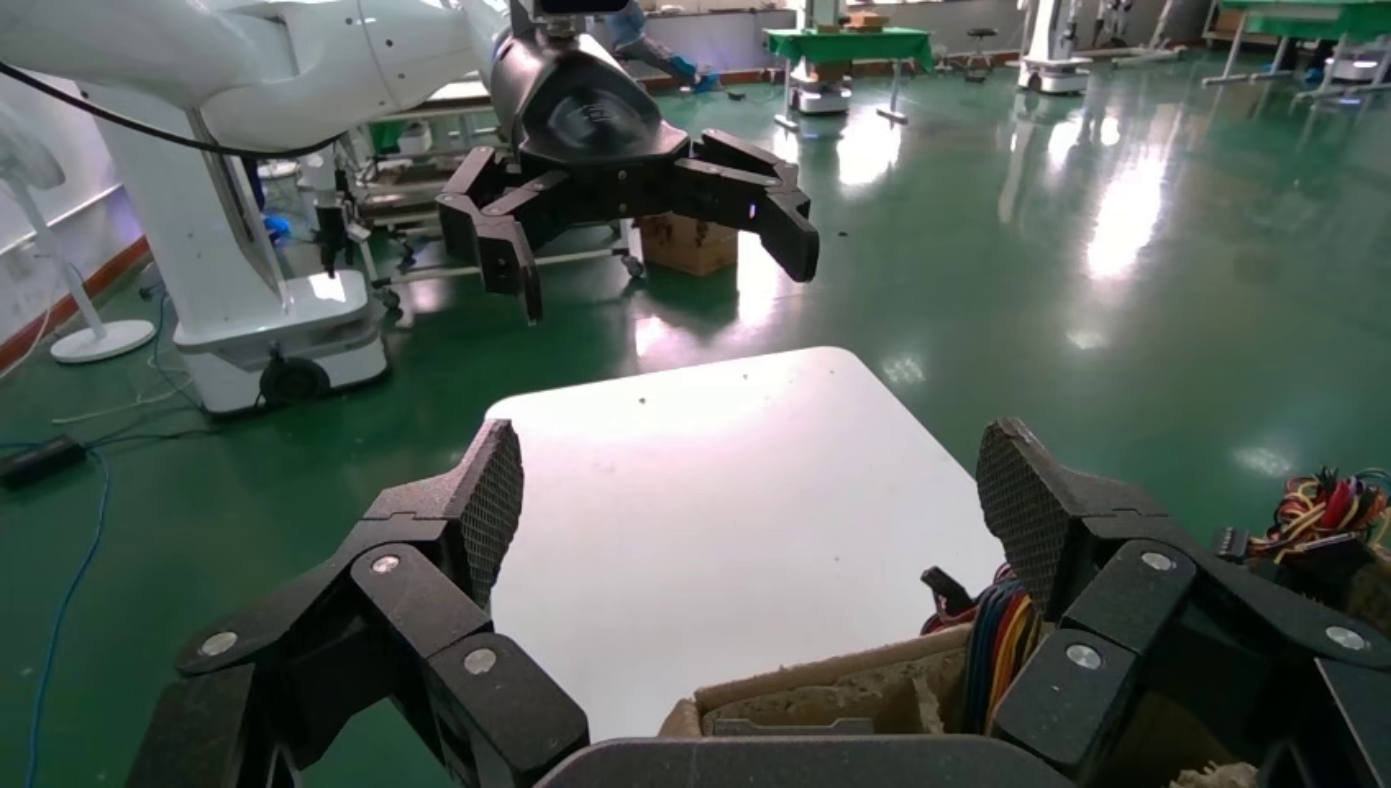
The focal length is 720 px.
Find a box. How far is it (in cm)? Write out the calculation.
Position in the image: (688, 245)
Edges: (642, 234), (738, 257)
Size in the image = sqrt((738 - 642)**2 + (257 - 234)**2) = 99 px
Real size ~ 41.8 cm
Distance = focal length * real size / size in the image = 720 * 41.8 / 99 = 304.0 cm
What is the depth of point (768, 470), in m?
0.90
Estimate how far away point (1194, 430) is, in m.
2.01
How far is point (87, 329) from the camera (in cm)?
276.5
